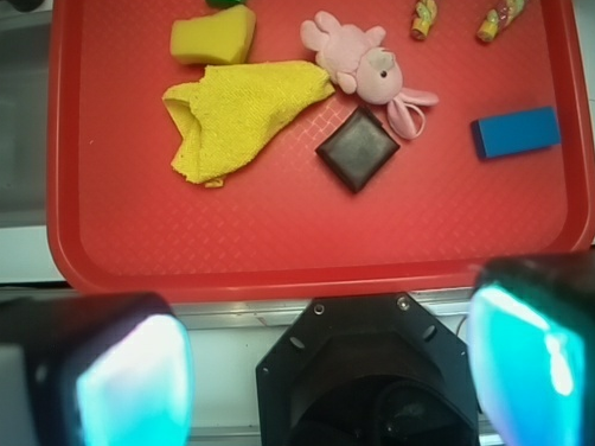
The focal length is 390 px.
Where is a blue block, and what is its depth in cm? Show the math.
Pixel: (516, 133)
Edges: (512, 113), (519, 153)
Span in the image = sqrt((519 - 512)**2 + (153 - 113)**2) = 41 px
Real span ~ 3.0 cm
Depth = focal length * real span / span in the image = 390 * 3.0 / 41 = 28.5 cm
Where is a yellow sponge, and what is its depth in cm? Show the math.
Pixel: (215, 38)
Edges: (171, 34), (253, 34)
Span in the image = 253 - 171 = 82 px
Real span ~ 5.7 cm
Depth = focal length * real span / span in the image = 390 * 5.7 / 82 = 27.1 cm
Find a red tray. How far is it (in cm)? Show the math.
Pixel: (305, 257)
Edges: (49, 116), (583, 84)
Span in the image = sqrt((583 - 49)**2 + (116 - 84)**2) = 535 px
Real span ~ 39.4 cm
Depth = focal length * real span / span in the image = 390 * 39.4 / 535 = 28.7 cm
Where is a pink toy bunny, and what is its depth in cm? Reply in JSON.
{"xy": [362, 68], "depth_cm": 26.1}
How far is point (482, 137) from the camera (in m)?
0.28
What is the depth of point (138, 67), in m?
0.29
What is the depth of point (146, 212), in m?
0.28
